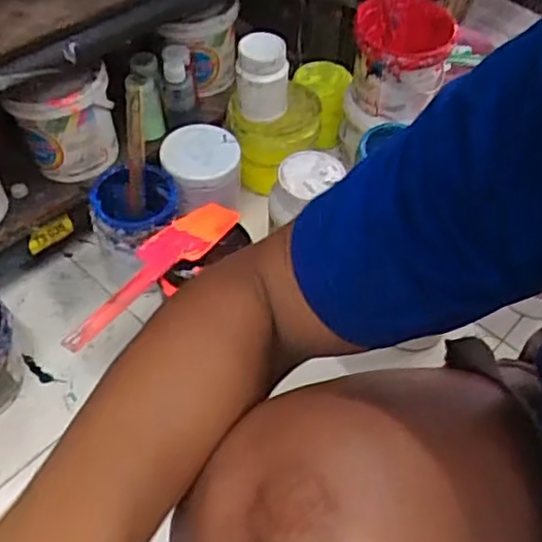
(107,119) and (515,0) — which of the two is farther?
(515,0)

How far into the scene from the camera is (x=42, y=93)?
0.778m

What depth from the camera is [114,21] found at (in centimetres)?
72.6

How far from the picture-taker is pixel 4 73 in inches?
26.15

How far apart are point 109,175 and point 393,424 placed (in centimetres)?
60.9

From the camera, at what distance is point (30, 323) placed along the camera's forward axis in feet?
2.846

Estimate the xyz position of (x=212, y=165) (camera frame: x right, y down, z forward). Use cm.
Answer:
(-7.1, -12.9, 83.7)

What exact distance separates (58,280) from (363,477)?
2.322 ft

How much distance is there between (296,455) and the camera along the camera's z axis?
0.283 meters

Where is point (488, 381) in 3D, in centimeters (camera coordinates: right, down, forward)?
(12.7, 6.4, 39.4)

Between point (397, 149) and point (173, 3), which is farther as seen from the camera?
point (173, 3)

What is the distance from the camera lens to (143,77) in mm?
910

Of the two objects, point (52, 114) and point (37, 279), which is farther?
point (37, 279)

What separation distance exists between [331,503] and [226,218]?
1.760 ft

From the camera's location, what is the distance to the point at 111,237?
810mm

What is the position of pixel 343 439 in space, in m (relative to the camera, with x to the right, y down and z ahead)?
(0.031, 0.072, 0.290)

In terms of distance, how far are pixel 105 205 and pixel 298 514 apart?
2.132ft

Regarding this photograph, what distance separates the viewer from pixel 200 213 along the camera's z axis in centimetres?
77.5

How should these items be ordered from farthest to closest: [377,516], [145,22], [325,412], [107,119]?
1. [107,119]
2. [145,22]
3. [325,412]
4. [377,516]

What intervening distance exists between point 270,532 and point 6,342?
1.733 feet

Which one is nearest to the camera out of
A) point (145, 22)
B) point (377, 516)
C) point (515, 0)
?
point (377, 516)

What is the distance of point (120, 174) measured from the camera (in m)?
0.836

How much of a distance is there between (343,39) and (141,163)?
450 millimetres
